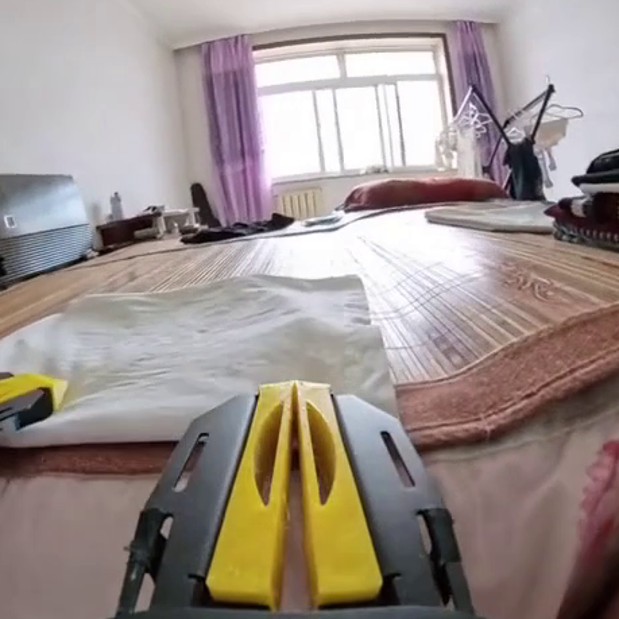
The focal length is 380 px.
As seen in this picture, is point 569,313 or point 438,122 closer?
point 569,313

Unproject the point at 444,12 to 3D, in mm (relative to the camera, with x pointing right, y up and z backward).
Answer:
(1506, 3331, -3408)

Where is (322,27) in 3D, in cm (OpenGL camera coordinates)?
(17.1, 322.3, -372.1)

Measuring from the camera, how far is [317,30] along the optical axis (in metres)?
3.733

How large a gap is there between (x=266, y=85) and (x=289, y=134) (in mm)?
650

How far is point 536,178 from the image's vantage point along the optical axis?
238.6cm

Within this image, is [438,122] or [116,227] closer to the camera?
[116,227]

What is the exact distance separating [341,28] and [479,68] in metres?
1.605

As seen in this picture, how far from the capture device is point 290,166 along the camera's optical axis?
169.61 inches

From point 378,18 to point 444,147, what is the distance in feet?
5.593

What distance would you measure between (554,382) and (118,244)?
2675 millimetres

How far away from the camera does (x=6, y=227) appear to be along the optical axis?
4.990ft

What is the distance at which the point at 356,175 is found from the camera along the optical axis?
14.074 feet

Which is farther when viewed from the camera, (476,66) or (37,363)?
(476,66)

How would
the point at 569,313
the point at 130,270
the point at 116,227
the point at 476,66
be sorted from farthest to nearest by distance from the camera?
1. the point at 476,66
2. the point at 116,227
3. the point at 130,270
4. the point at 569,313

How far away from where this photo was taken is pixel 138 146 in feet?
10.107

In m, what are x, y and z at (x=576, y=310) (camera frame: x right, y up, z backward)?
(0.191, 0.002, -0.235)

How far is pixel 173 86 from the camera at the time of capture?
379.3 centimetres

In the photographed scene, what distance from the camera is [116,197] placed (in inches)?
100.57

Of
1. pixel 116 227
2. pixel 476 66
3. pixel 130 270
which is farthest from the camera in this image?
pixel 476 66

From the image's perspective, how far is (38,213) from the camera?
1779 millimetres

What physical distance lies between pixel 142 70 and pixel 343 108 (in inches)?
88.16

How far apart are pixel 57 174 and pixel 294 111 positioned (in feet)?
9.522
